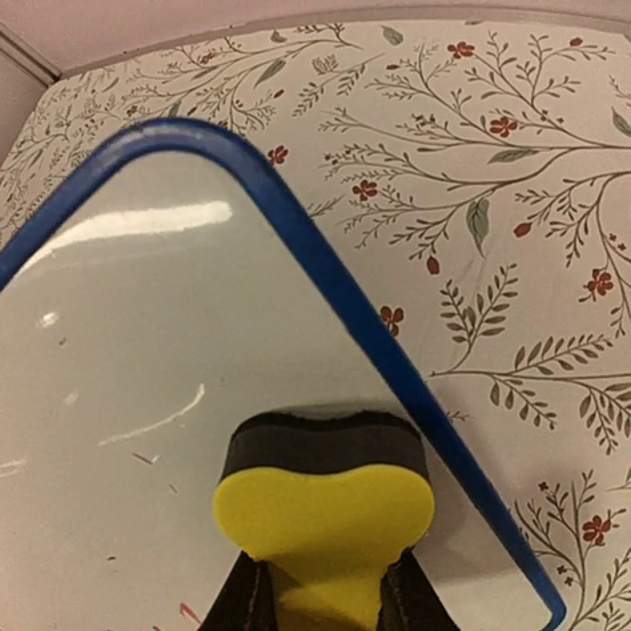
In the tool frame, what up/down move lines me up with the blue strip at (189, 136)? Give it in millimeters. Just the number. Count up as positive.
85
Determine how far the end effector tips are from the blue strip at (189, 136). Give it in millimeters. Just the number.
88
